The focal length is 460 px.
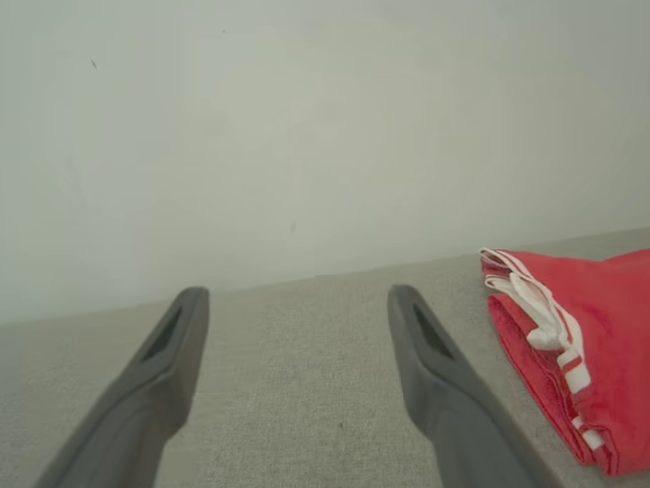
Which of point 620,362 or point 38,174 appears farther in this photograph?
point 38,174

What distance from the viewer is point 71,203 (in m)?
0.57

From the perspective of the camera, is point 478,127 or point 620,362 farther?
point 478,127

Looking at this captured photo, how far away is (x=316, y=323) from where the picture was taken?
34.3 centimetres

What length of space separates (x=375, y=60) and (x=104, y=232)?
402mm

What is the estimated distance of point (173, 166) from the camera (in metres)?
0.55

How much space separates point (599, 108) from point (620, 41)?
6.7 cm

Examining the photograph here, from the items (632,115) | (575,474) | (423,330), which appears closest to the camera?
(423,330)

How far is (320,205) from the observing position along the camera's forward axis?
55.3cm

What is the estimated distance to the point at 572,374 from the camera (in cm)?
21.0

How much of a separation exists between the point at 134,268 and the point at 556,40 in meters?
0.57

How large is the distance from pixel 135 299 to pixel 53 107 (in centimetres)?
26.7

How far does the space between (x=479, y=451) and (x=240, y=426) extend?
219mm

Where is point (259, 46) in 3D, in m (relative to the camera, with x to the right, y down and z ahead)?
(-0.070, -0.212, 0.485)

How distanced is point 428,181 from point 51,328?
0.43 metres

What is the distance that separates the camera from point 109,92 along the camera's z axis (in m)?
0.52

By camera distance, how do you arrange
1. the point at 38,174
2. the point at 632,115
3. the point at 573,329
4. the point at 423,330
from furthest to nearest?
the point at 38,174 > the point at 632,115 > the point at 573,329 > the point at 423,330

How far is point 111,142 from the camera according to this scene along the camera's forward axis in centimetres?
54.0

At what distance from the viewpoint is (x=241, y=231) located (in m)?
0.57

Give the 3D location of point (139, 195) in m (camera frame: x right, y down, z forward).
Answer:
(-0.233, -0.062, 0.564)

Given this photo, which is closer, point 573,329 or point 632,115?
point 573,329

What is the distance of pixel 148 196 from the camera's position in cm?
56.4

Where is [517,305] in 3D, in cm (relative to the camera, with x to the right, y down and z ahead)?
(12.0, 3.9, 28.4)
